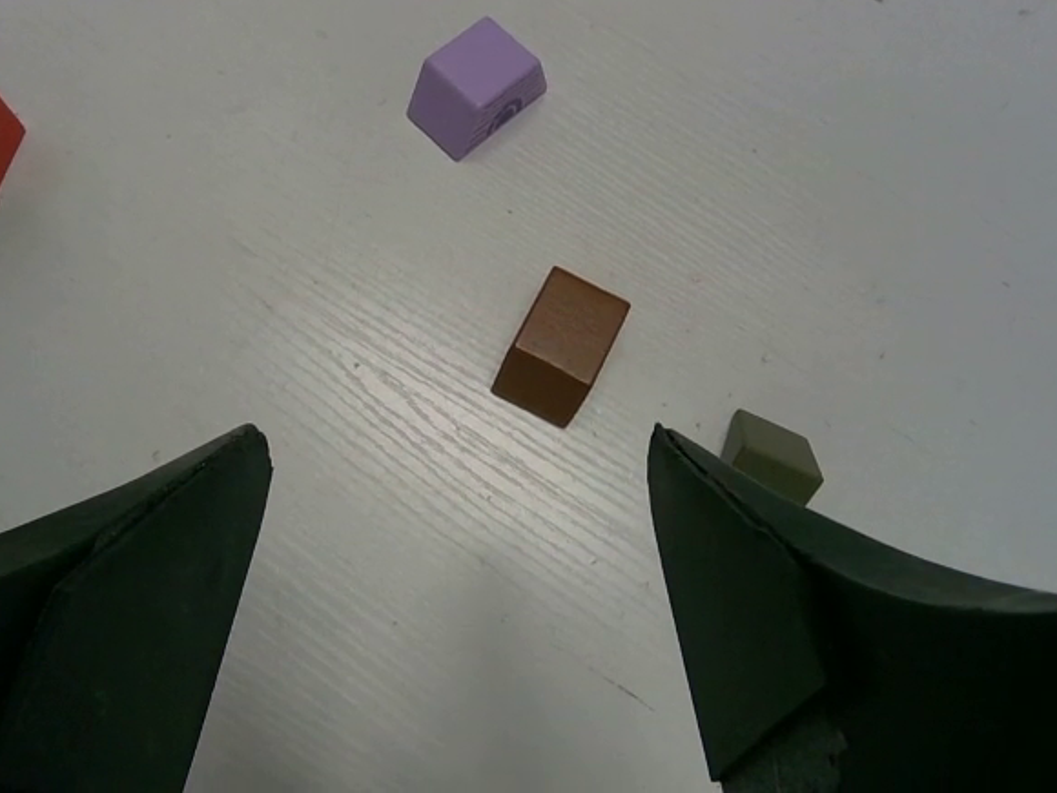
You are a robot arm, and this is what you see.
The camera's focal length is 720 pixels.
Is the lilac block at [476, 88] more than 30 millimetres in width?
Yes.
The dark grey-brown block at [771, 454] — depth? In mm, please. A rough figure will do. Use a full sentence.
From the lens, the dark grey-brown block at [771, 454] is about 234 millimetres away.
